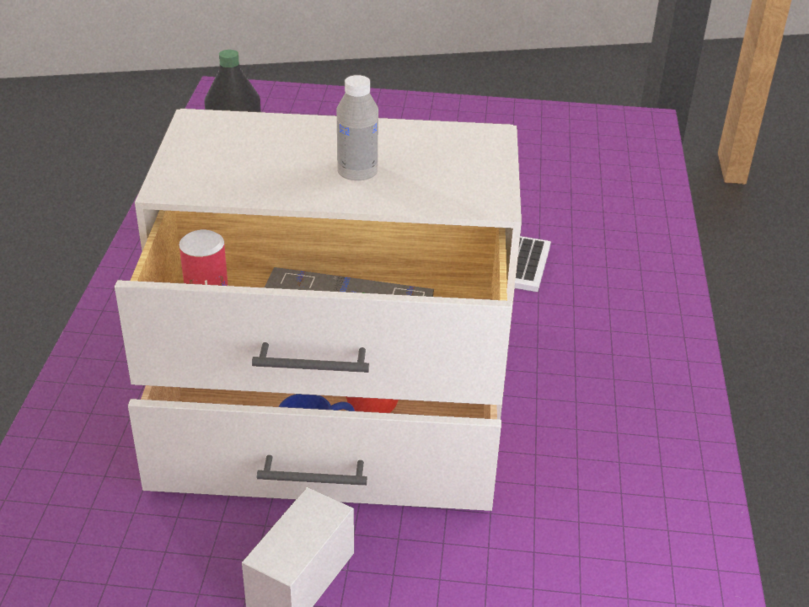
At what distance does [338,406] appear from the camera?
1.439m

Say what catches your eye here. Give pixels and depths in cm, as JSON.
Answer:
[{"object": "box", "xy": [300, 553], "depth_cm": 124.7}]

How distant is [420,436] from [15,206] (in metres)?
2.074

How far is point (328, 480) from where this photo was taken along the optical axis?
132.9cm

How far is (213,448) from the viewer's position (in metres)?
1.356

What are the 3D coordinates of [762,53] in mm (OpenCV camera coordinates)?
(954, -666, 2979)

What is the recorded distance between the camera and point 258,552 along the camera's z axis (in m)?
1.246

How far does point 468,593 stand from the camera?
131.0cm

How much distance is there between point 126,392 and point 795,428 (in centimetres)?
152.0

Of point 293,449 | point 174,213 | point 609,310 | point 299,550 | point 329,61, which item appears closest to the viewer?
point 299,550

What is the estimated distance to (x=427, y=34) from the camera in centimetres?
380.6

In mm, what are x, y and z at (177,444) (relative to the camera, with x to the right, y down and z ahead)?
(-276, 171, 1355)

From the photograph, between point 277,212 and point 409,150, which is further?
point 409,150

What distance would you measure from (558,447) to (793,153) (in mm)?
2204

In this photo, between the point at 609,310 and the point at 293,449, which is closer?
the point at 293,449

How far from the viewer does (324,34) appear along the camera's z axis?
3.740 m

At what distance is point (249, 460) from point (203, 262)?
0.818ft

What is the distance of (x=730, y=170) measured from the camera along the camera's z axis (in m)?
3.203
